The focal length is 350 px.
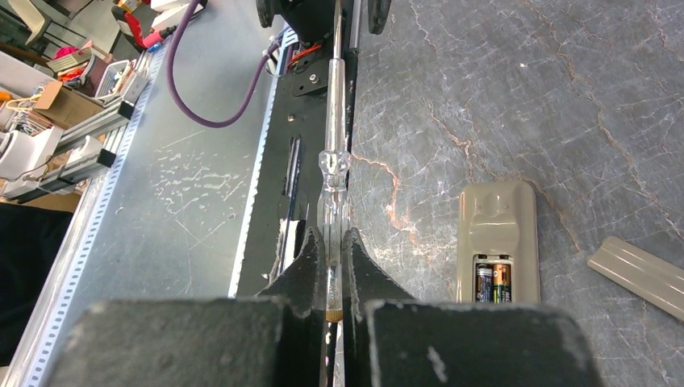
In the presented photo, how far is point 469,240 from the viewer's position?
23.1cm

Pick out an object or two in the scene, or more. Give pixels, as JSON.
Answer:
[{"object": "clear-handled stick", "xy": [335, 161]}]

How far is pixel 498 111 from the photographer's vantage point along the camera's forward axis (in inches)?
11.07

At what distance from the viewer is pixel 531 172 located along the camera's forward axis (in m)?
0.250

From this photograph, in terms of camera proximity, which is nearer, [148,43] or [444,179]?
[444,179]

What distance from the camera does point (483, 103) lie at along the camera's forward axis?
0.292 m

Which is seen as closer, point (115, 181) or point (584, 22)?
point (584, 22)

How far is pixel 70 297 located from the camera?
20.67 inches

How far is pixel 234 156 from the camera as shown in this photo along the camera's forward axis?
445 millimetres

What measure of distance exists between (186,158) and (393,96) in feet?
1.053

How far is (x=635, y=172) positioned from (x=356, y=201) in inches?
7.88

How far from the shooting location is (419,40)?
0.359 meters

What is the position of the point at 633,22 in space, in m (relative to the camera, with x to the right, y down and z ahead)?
(0.214, -0.126, 0.253)

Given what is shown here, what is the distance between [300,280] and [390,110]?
0.919 ft

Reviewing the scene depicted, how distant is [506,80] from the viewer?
11.38 inches

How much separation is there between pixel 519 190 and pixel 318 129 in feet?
0.718

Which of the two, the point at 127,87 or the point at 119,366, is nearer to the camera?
the point at 119,366

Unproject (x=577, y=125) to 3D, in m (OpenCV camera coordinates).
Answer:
(0.168, -0.049, 0.246)
